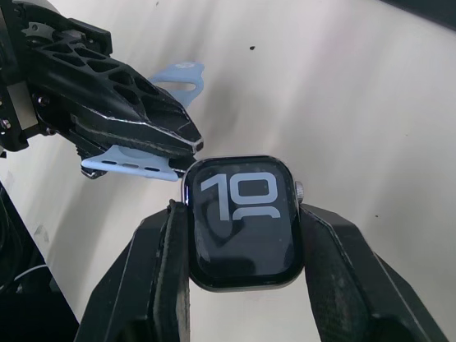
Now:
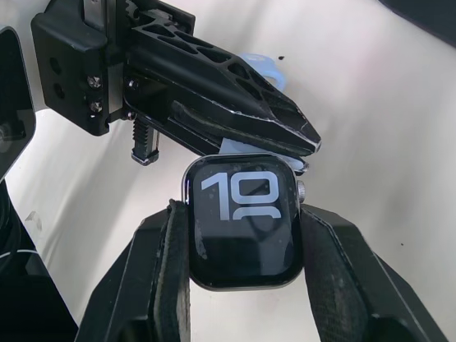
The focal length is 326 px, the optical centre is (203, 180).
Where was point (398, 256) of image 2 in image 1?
hidden
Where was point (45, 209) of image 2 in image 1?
[46, 222]
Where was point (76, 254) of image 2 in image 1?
[73, 263]
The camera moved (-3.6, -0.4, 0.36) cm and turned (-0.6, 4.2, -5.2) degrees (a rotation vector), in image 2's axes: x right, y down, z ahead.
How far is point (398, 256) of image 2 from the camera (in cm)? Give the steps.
In image 1: hidden, so can't triangulate
Depth by eye ≈ 13.7 cm
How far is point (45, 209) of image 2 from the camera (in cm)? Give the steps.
In image 1: (46, 222)
Lens distortion: small
Corrected for the turn = (46, 222) rotated by (0.6, -4.2, 5.2) degrees = (12, 204)
Parallax in x = 12 − 45 = -33 px
Pixels from centre = 12 − 203 = -191 px
Depth = (focal length × move right − pixels from centre × move ahead) / parallax = (326 × (-3.6) − (-191) × 0.36) / (-33) = (-1173.6 − (-68.76)) / (-33) = -1104.84 / (-33) = 33.5 cm
